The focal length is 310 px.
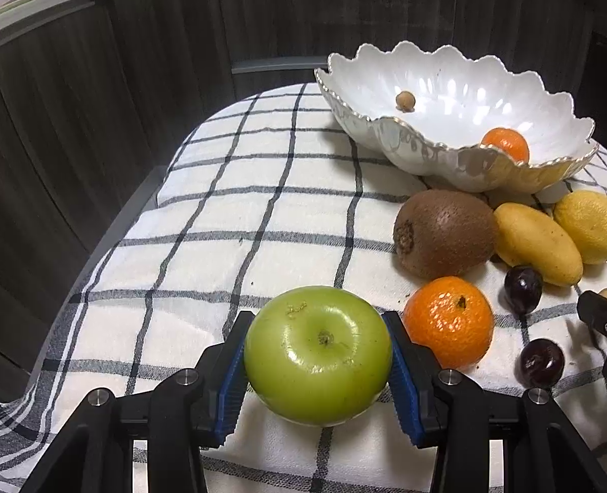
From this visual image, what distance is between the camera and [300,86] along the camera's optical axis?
0.417 m

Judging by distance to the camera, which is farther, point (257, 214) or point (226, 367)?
point (257, 214)

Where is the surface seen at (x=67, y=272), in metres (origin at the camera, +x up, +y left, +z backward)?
(-0.077, 0.659, -0.684)

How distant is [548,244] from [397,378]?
0.146 metres

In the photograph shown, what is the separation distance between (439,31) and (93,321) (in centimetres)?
85.4

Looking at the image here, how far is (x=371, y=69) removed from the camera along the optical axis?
32.6cm

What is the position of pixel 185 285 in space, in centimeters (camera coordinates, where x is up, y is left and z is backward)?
(-2.5, 7.6, -19.0)

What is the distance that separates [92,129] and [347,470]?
0.977m

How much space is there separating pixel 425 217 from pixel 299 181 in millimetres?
126

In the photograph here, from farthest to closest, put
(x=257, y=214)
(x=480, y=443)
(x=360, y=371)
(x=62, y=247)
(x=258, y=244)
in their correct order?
(x=62, y=247) > (x=257, y=214) > (x=258, y=244) > (x=360, y=371) > (x=480, y=443)

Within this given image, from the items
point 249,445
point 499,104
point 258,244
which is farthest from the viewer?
point 499,104

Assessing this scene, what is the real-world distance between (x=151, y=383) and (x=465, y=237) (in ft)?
0.616

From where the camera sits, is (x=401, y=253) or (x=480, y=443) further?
(x=401, y=253)

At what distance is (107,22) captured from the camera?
0.616 metres

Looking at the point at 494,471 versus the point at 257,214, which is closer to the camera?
the point at 494,471

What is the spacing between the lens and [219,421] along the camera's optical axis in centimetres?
6.4

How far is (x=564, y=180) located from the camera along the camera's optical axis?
9.22 inches

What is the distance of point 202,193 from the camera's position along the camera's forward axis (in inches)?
10.07

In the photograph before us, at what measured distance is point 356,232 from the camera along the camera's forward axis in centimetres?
21.2

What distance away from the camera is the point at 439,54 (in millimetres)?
332

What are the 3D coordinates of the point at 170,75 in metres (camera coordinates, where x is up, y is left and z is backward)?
(0.512, 0.409, -0.777)

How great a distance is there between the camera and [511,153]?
207mm

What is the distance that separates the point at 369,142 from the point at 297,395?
7.91 inches
